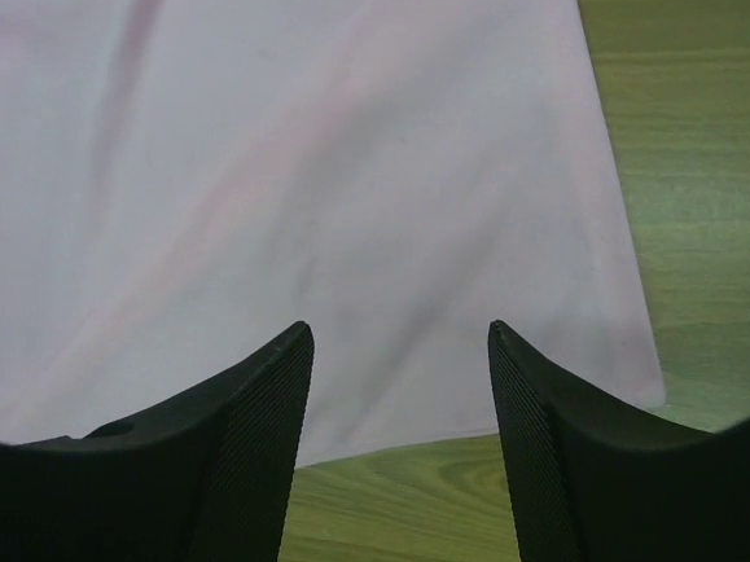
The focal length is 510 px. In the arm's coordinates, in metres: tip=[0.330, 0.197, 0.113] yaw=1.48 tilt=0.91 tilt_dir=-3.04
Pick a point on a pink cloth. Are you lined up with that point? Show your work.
Pink cloth: at (355, 144)
Going straight down, the gripper lands at: (454, 311)
Offset right in the image ≈ -0.048 m
Offset up in the image ≈ 0.083 m
Image right, in the arm's axes = (cos(yaw), sin(yaw)) = (cos(1.48), sin(1.48)) = (0.091, 0.996)
Image up, in the arm's axes = (-sin(yaw), cos(yaw)) = (-0.996, 0.091)
Move = offset right * image right + offset up * image up = -0.048 * (0.091, 0.996) + 0.083 * (-0.996, 0.091) = (-0.087, -0.040) m
Target = tip + move = (0.330, 0.197) + (-0.087, -0.040) = (0.243, 0.157) m
Length of the move = sqrt((-0.087)^2 + (-0.040)^2) = 0.096 m
Lined up (within 0.02 m)? 0.096 >= 0.02, so no
